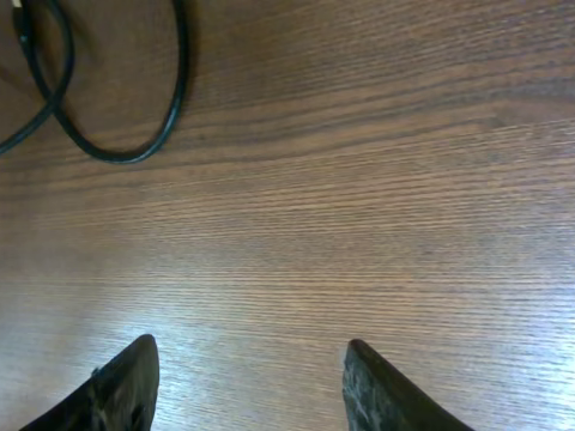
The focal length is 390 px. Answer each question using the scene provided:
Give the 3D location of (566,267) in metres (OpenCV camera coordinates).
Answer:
(0.116, 0.022, 0.172)

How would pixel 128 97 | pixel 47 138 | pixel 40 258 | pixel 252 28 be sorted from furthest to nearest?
1. pixel 40 258
2. pixel 47 138
3. pixel 128 97
4. pixel 252 28

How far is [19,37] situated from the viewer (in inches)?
9.37

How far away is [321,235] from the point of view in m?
0.205

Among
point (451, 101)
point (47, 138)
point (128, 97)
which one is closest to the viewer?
point (451, 101)

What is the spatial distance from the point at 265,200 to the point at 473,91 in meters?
0.109

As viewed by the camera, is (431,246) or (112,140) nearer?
(431,246)

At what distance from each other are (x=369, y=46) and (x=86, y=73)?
0.571ft

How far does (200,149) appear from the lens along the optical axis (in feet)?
0.719

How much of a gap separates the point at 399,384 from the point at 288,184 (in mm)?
144

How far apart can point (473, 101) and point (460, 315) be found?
98 mm

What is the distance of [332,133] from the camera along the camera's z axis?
0.193m

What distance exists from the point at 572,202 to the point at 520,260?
30 millimetres

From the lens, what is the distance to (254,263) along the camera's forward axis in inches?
8.74

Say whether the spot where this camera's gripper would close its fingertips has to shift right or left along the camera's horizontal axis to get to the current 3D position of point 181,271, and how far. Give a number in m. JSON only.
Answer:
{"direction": "left", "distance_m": 0.059}

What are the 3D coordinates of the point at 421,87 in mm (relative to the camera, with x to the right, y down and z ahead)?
(59, -56, 177)

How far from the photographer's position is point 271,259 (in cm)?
21.8

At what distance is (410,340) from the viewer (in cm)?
20.1

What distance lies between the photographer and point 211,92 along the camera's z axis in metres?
0.210

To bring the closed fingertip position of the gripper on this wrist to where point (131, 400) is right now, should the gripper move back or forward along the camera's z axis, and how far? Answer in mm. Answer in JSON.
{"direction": "back", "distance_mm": 23}

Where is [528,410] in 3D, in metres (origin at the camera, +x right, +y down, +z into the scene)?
(0.111, 0.090, 0.189)

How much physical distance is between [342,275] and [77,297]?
202mm

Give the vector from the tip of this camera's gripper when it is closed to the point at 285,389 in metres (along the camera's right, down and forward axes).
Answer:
(0.007, 0.069, 0.138)

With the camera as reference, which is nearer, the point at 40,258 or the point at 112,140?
the point at 112,140

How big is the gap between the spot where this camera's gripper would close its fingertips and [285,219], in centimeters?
12.1

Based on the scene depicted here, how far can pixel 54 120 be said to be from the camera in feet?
0.828

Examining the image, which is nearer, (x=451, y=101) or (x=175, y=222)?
(x=451, y=101)
